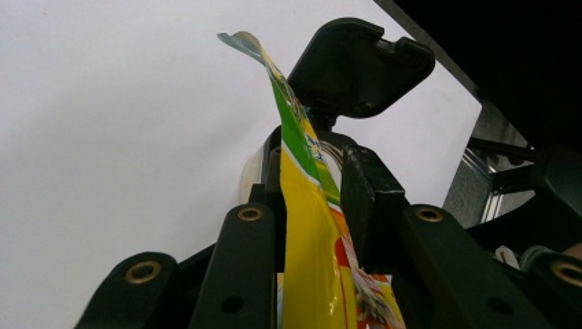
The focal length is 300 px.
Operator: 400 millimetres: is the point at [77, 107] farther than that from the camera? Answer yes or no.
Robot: No.
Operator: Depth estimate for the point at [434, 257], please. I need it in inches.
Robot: About 2.4 inches.
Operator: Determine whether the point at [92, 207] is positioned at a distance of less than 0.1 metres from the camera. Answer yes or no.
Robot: No.
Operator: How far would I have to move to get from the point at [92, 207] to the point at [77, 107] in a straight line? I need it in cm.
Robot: About 8.1 centimetres.
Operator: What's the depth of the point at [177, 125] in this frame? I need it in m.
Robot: About 0.260 metres.
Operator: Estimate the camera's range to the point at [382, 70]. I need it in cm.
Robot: About 17.1 centimetres.
